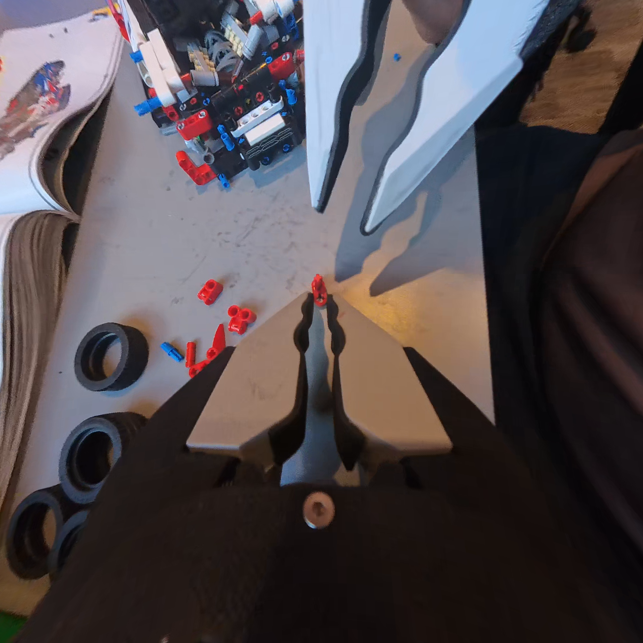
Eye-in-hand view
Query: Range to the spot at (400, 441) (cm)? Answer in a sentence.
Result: The camera is separated from the spot at (400, 441) by 6.5 cm.
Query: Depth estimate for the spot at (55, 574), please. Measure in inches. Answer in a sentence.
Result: The estimated depth of the spot at (55, 574) from the camera is 5.1 in.
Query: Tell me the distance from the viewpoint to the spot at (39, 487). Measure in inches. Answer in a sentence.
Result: Relative to the camera, the spot at (39, 487) sits at a depth of 6.7 in.
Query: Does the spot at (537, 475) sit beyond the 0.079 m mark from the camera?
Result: yes
